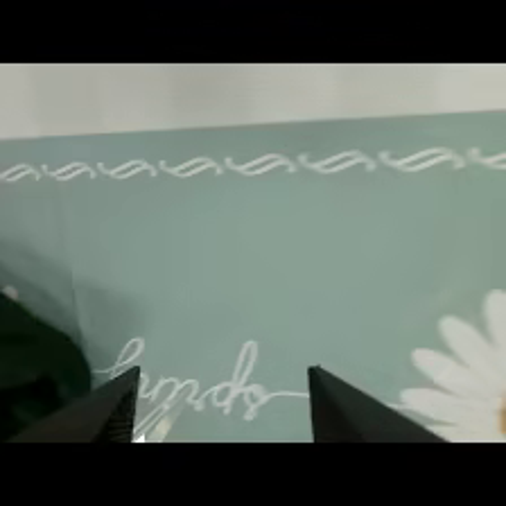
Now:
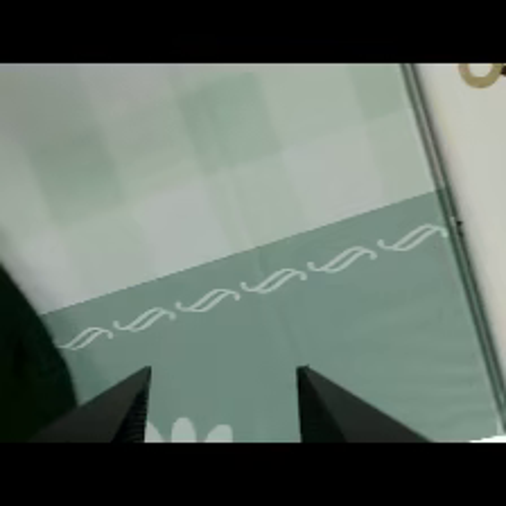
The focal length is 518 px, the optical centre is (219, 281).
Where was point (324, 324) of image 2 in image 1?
out of view
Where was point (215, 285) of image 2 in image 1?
out of view
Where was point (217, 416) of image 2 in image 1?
out of view
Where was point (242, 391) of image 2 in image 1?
out of view
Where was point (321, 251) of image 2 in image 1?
out of view
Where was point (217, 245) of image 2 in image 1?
out of view
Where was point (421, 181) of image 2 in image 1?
out of view
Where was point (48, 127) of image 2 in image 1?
out of view
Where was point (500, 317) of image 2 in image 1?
out of view
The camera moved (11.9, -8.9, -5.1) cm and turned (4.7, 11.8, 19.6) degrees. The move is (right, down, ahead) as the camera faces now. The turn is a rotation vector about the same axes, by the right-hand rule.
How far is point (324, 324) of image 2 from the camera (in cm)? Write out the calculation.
In image 1: out of view, so can't triangulate
Depth by eye ≈ 27.3 cm
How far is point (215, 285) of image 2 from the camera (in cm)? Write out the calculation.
In image 1: out of view, so can't triangulate
Depth by eye ≈ 27.1 cm
